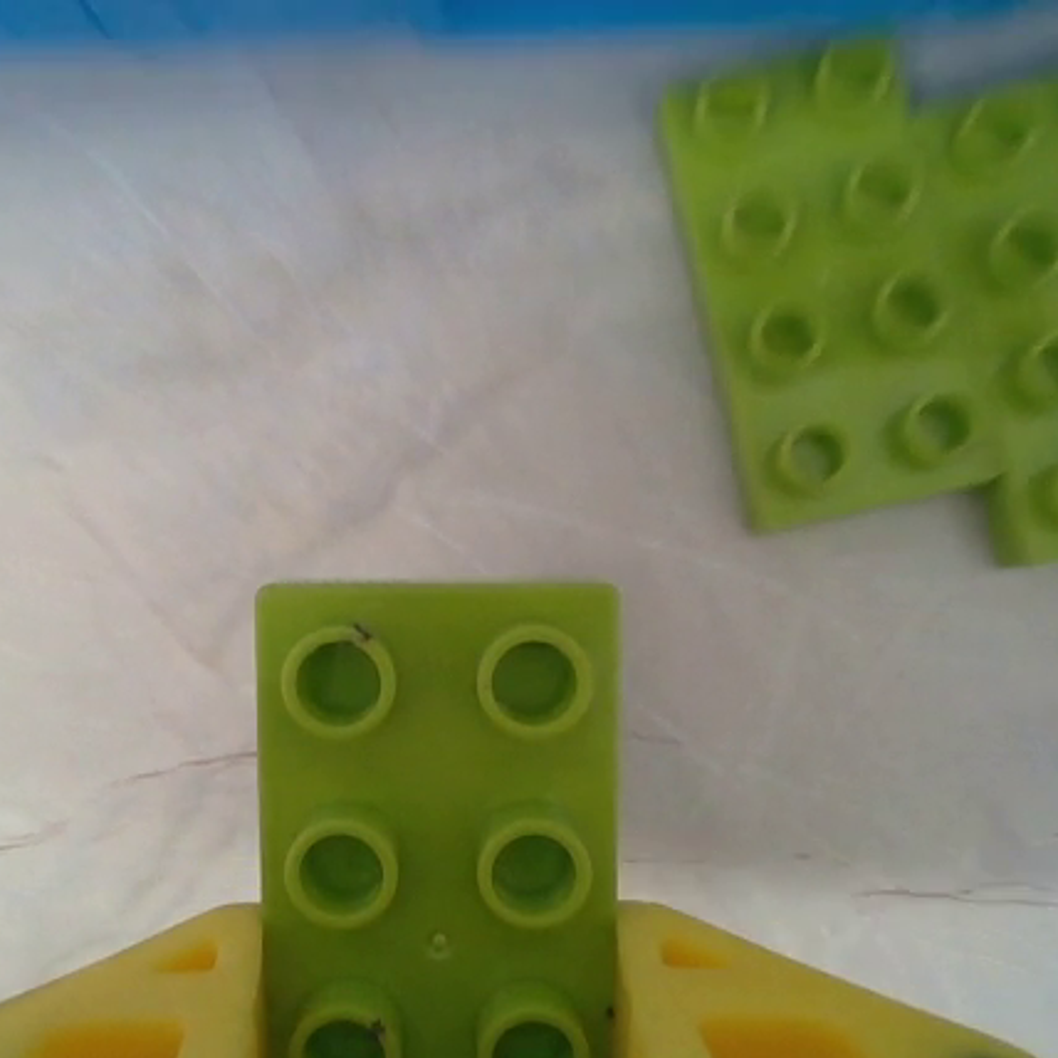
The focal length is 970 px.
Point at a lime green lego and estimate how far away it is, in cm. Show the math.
Location: (438, 718)
Edge pixels: (263, 884), (614, 884)
Span in pixels = 614 - 263 = 351 px
Real span: about 3.0 cm
Distance from the camera = focal length * real span / span in pixels = 970 * 3.0 / 351 = 8.3 cm
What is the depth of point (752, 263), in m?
0.131
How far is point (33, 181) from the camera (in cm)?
15.7
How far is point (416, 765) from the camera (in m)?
0.083
